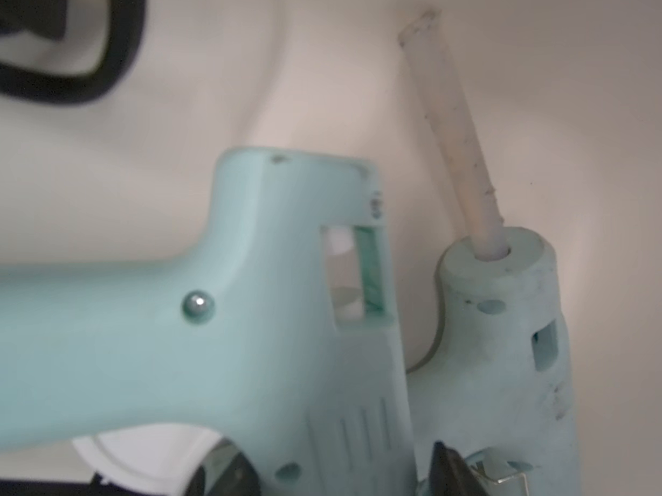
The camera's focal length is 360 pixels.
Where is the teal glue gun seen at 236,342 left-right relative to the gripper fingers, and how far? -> Left by 0.9 in.
